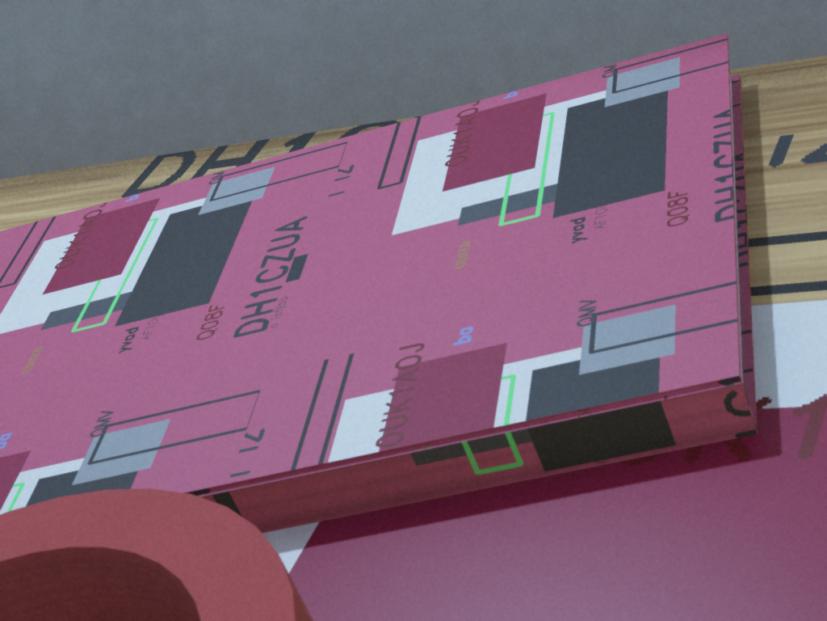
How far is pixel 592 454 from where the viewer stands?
0.31 m

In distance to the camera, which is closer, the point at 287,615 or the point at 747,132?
the point at 287,615

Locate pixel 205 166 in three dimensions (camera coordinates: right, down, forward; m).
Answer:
(-0.060, -0.041, 0.494)

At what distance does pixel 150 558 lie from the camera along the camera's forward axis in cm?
25.1

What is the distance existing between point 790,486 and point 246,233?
17.2 cm

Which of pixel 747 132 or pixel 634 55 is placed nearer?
pixel 747 132

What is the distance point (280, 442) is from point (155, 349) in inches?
2.45

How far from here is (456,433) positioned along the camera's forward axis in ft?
1.03

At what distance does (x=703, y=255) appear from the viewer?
334mm

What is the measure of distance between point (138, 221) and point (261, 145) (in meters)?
0.06

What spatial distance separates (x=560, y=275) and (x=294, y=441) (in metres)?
0.06

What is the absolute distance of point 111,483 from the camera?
1.125 ft

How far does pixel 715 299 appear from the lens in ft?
1.05

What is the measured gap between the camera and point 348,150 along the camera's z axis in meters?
0.44

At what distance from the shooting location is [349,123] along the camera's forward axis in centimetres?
76.7

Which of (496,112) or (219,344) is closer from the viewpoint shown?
(219,344)

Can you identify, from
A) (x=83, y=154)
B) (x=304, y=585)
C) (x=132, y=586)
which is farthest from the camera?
(x=83, y=154)

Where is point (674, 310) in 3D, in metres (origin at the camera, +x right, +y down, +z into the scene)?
(0.049, 0.000, 0.322)

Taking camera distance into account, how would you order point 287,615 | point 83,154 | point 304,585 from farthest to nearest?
point 83,154 → point 304,585 → point 287,615

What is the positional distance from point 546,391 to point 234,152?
0.672 feet

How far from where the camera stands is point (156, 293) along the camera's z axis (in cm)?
40.7

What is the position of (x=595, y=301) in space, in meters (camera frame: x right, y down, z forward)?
(0.036, -0.002, 0.335)

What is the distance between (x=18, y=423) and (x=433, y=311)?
0.10 metres
